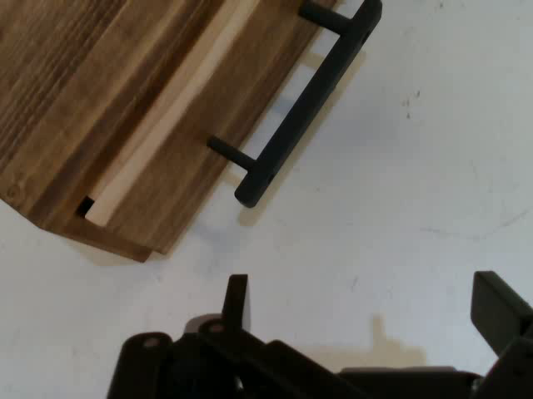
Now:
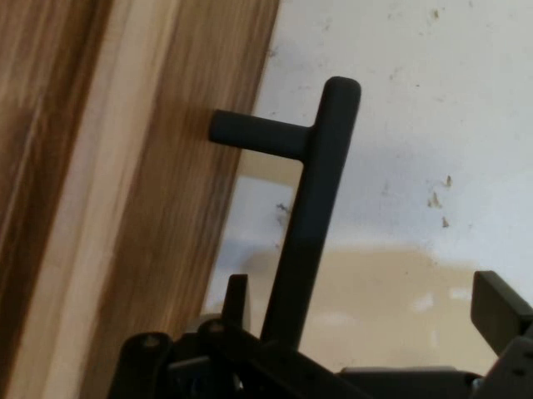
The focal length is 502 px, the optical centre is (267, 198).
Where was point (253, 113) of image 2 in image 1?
[321, 30]
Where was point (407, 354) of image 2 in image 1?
[362, 179]
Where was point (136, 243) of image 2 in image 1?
[253, 29]
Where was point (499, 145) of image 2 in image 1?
[452, 82]
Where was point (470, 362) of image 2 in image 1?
[396, 191]
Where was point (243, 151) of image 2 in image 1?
[307, 50]
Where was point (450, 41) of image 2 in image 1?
[445, 21]
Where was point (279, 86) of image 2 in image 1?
hidden
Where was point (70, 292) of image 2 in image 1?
[223, 31]
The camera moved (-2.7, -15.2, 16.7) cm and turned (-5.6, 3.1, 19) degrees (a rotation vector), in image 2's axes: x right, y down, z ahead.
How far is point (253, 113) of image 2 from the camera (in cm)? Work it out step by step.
In image 1: (321, 30)
Lens distortion: small
Without the rotation = (321, 30) rotated by (5.6, -3.1, -19) degrees = (228, -30)
Shift in y = -30 - 113 = -143 px
Pixels from centre = -30 - 198 = -228 px
Depth = (focal length · move down - pixels from centre · move ahead) / shift = (502 · (-15.2) - (-228) · 16.7) / (-143) = (-7630.4 - (-3807.6)) / (-143) = -3822.8 / (-143) = 26.7 cm
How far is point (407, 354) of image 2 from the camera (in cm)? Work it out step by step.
In image 1: (362, 179)
Lens distortion: small
Without the rotation = (362, 179) rotated by (5.6, -3.1, -19) degrees = (316, 105)
Shift in y = 105 - 354 = -249 px
Pixels from centre = 105 - 198 = -93 px
Depth = (focal length · move down - pixels from centre · move ahead) / shift = (502 · (-15.2) - (-93) · 16.7) / (-249) = (-7630.4 - (-1553.1)) / (-249) = -6077.3 / (-249) = 24.4 cm
